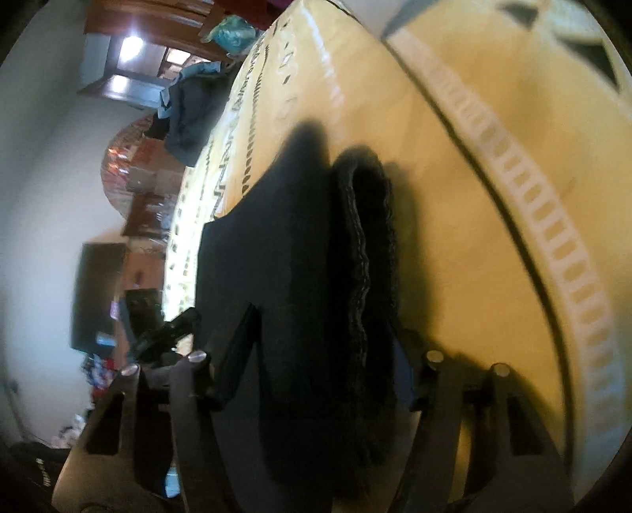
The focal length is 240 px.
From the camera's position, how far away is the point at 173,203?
1672 mm

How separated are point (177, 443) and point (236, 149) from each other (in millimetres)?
482

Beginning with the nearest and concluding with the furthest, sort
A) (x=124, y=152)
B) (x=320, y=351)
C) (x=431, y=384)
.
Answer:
(x=431, y=384)
(x=320, y=351)
(x=124, y=152)

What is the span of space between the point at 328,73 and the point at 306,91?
0.141 ft

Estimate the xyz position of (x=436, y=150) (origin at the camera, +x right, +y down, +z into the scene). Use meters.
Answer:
(0.065, -0.053, 0.105)

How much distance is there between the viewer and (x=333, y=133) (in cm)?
18.3

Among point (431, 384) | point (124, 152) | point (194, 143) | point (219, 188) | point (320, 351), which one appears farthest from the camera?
point (124, 152)

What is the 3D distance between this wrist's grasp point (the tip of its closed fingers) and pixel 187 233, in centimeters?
73.0

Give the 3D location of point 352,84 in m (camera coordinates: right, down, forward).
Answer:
(0.038, -0.152, 0.176)

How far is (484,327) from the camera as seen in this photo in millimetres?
73

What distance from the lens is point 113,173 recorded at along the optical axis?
166.5cm

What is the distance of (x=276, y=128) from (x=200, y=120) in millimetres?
770

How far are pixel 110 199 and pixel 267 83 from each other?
2.312 metres

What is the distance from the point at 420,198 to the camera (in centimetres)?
11.0

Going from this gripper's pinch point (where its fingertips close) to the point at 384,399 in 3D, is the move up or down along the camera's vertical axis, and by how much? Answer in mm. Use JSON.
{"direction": "down", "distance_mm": 31}

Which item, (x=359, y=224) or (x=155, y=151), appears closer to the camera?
(x=359, y=224)

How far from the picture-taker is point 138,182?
5.725 feet

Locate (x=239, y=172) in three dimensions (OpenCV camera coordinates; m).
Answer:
(-0.116, -0.135, 0.373)

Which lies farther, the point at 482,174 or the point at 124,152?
the point at 124,152

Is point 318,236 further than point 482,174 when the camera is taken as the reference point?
Yes

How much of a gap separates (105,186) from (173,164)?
0.830m

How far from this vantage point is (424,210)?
0.351 ft

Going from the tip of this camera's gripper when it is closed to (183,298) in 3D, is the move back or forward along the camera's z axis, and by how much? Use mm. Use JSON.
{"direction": "forward", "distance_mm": 427}

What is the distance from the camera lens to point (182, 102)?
0.772 metres

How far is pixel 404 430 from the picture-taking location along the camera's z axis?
8.6cm

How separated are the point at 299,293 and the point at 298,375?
3.7 centimetres

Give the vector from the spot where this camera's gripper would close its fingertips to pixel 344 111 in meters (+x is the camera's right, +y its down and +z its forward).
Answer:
(0.028, -0.157, 0.048)
